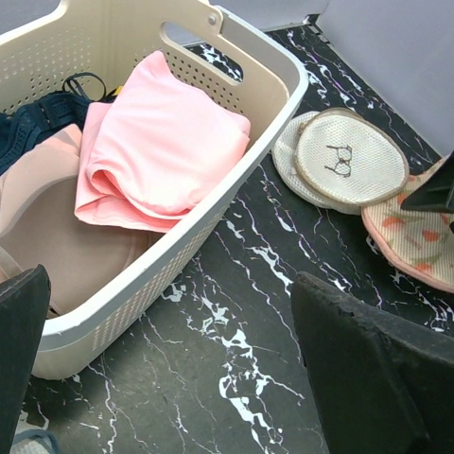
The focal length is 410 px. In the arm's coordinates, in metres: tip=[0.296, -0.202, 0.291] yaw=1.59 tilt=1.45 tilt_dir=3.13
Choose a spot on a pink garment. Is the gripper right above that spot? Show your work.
Pink garment: pixel (165, 141)
Going straight down, the gripper lands at: (111, 410)
Gap right in the picture ≈ 0.021 m
Gap up in the picture ≈ 0.211 m
Picture right, in the arm's axes = (cos(yaw), sin(yaw)) = (cos(1.59), sin(1.59)) = (-0.019, 1.000)
Picture up, in the arm's axes = (-sin(yaw), cos(yaw)) = (-1.000, -0.019)
Move = gap right * picture right + gap up * picture up = 0.021 * (-0.019, 1.000) + 0.211 * (-1.000, -0.019) = (-0.211, 0.017) m
Goal = tip + move = (0.296, -0.202) + (-0.211, 0.017) = (0.085, -0.185) m
Length of the move = sqrt((-0.211)^2 + 0.017^2) = 0.212 m
Lined up (within 0.02 m)? 0.212 >= 0.02, so no
